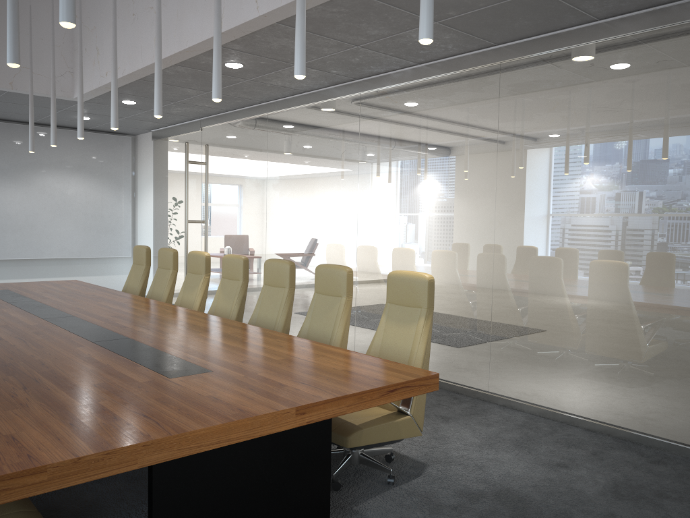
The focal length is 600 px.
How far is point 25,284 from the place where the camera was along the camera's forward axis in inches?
301

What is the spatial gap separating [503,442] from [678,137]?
2.77 meters

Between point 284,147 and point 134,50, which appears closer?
point 134,50

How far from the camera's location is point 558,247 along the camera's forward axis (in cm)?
540

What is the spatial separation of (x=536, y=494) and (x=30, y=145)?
24.7 feet

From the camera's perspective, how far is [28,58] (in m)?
8.28

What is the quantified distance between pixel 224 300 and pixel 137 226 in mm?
7082

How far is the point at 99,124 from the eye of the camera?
11.1 m

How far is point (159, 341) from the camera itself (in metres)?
4.22

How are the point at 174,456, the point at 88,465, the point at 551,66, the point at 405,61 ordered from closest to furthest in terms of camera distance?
the point at 88,465 < the point at 174,456 < the point at 551,66 < the point at 405,61

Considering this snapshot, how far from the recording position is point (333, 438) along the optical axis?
382 centimetres

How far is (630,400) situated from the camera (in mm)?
4949

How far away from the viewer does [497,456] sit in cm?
458

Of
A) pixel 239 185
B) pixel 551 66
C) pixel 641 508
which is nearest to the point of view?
pixel 641 508

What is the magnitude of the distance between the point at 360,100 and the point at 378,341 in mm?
3743

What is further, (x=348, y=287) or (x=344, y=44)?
(x=344, y=44)

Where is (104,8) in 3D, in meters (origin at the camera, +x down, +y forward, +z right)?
(-3.23, 7.71, -3.11)

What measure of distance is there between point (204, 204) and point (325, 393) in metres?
7.80

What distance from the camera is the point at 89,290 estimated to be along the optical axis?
23.4 ft

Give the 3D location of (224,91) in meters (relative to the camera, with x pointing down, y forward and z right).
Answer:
(-2.26, 8.07, -1.62)

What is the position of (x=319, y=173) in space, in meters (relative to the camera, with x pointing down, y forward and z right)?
(-1.13, 7.93, -0.34)

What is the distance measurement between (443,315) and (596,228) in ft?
6.25

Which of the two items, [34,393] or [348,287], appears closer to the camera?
[34,393]
